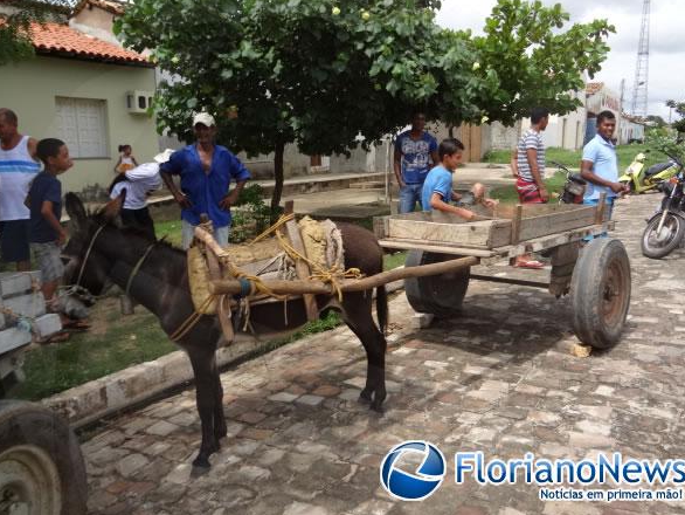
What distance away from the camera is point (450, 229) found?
454 cm

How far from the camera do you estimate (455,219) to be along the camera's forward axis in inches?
215

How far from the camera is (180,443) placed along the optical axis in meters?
3.81

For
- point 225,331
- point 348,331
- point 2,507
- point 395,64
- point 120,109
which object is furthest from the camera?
point 120,109

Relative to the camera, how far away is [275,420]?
406 centimetres

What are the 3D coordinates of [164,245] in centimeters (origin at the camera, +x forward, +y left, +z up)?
(364, 107, 7)

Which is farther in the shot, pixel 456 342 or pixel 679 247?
pixel 679 247

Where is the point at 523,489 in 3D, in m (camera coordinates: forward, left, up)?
(3.15, -0.94, -1.21)

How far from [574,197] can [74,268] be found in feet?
20.6

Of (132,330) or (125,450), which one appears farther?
(132,330)

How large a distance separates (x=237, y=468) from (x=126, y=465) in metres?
0.68

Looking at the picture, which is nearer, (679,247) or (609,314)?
(609,314)

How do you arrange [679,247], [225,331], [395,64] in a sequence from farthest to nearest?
1. [679,247]
2. [395,64]
3. [225,331]

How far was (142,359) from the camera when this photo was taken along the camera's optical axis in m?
4.89

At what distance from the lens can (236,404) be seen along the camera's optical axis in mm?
4345

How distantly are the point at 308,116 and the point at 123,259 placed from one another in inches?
210

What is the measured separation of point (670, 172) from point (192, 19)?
7.54 m

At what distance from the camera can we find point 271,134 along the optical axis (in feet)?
29.7

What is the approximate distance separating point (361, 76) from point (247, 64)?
1.58m

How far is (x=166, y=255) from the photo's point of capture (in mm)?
3608

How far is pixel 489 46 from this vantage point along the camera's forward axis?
10794 mm

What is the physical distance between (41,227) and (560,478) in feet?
14.1

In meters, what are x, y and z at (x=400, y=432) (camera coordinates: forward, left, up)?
(3.83, -0.37, -1.10)
